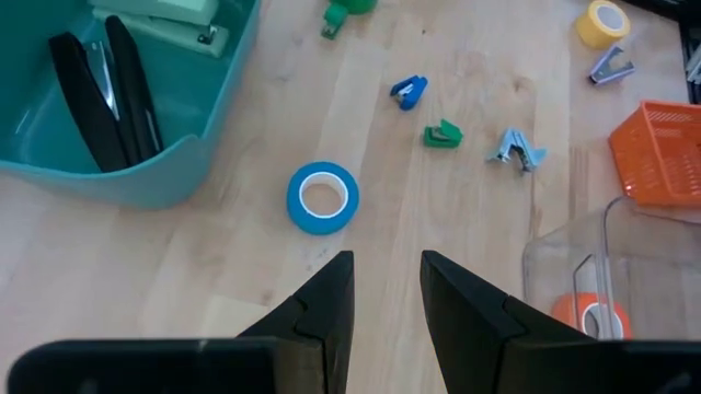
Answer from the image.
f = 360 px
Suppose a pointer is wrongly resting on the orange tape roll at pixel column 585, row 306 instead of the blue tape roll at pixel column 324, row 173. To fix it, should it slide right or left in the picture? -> Left
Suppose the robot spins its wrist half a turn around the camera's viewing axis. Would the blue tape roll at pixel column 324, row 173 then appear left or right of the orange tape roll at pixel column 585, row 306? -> Right
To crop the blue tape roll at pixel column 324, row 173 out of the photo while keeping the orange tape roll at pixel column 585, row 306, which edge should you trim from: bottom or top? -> Top
